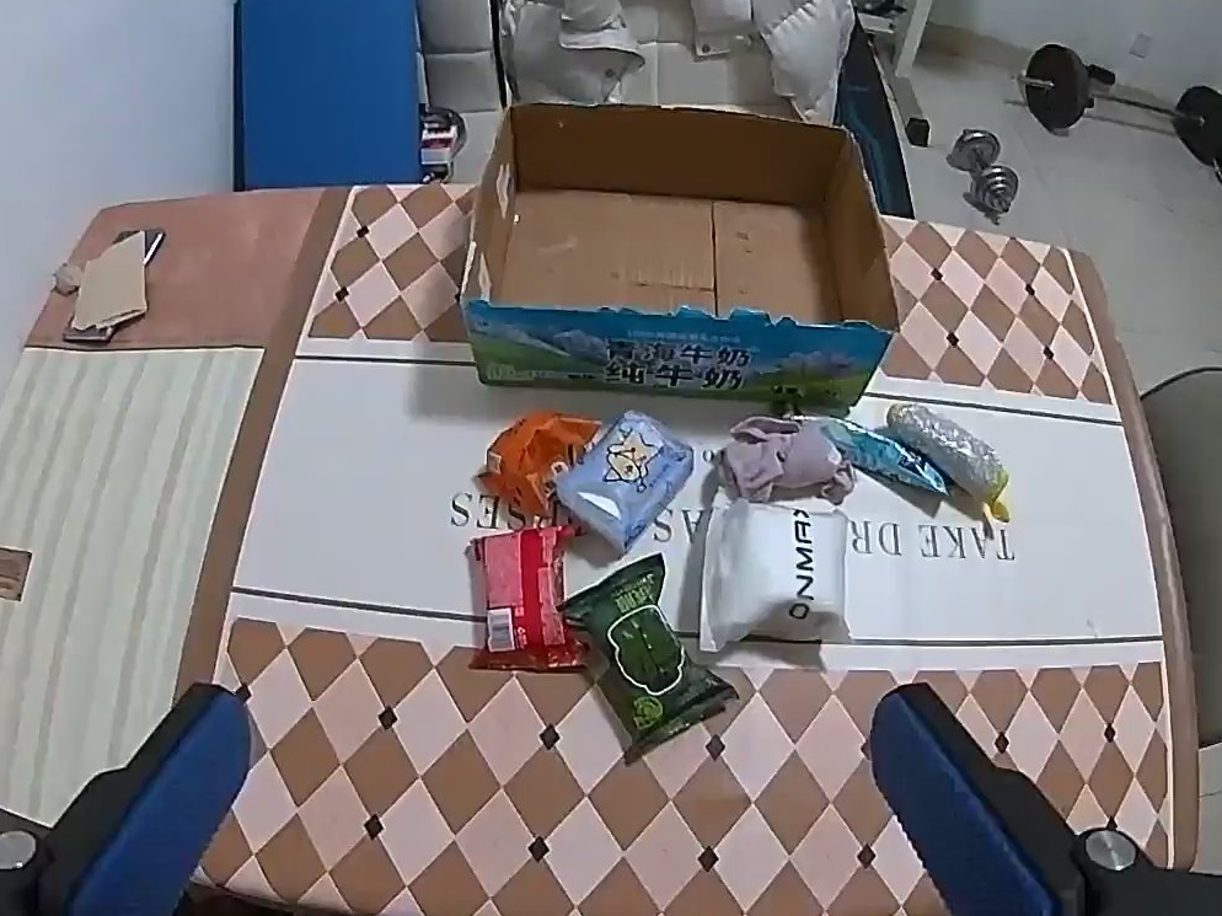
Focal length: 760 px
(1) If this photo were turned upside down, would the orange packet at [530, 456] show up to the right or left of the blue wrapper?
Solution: Right.
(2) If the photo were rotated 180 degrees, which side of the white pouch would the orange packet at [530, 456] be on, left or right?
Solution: Right.
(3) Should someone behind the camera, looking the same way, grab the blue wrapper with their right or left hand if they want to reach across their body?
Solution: Left.
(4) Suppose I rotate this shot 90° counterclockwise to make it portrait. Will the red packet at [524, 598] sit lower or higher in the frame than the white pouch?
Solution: Lower.
